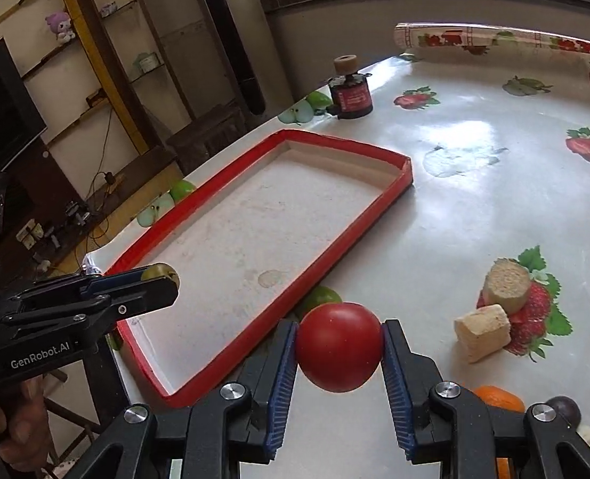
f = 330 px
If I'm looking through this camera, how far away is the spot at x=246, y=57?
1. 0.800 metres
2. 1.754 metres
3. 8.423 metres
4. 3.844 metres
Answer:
2
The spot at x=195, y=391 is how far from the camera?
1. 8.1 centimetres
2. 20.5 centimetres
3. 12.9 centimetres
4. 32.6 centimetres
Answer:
2
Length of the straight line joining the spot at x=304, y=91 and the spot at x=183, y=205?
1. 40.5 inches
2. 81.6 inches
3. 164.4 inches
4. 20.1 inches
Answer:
2
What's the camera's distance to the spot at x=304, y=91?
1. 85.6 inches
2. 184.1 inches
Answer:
1
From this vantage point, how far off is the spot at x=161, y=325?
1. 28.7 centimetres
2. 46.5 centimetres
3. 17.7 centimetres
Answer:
1
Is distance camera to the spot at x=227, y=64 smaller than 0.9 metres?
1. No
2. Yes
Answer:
1
